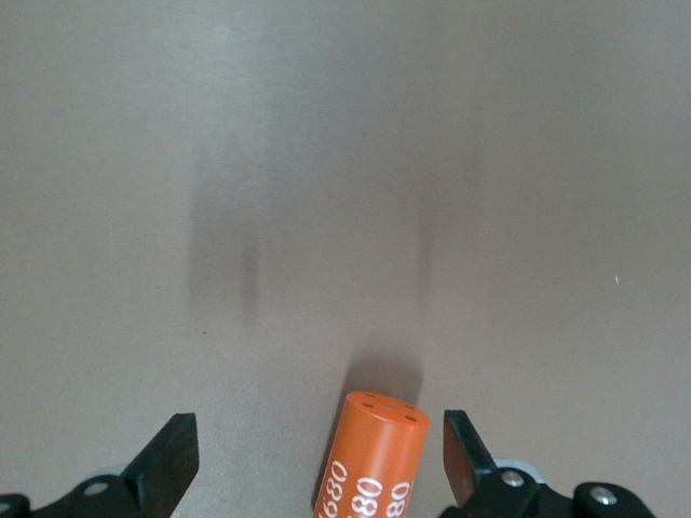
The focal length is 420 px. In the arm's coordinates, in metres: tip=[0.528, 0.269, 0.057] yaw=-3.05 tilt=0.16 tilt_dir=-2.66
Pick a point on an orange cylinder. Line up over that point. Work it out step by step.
Orange cylinder: at (378, 447)
Spot straight below the gripper: (312, 373)
Error right in the picture ≈ 0.030 m
Error up in the picture ≈ -0.028 m
Picture right, in the arm's axes = (cos(yaw), sin(yaw)) = (cos(-3.05), sin(-3.05)) = (-0.996, -0.091)
Picture up, in the arm's axes = (-sin(yaw), cos(yaw)) = (0.091, -0.996)
Move = error right · picture right + error up · picture up = 0.030 · (-0.996, -0.091) + (-0.028) · (0.091, -0.996) = (-0.032, 0.025) m
Target = tip + move = (0.528, 0.269) + (-0.032, 0.025) = (0.496, 0.294) m
Distance to move = √((-0.032)² + 0.025²) = 0.041 m
Already lined up (within 0.02 m)? 0.041 ≥ 0.02, so no
